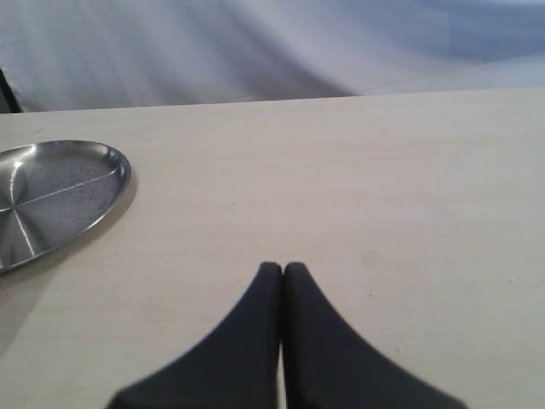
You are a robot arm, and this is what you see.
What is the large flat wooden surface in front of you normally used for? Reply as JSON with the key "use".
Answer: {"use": "putting things on or working at"}
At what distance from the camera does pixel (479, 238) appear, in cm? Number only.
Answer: 36.1
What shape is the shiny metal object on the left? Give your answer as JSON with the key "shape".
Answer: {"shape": "round"}
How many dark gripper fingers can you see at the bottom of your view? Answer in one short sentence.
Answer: There are two dark gripper fingers.
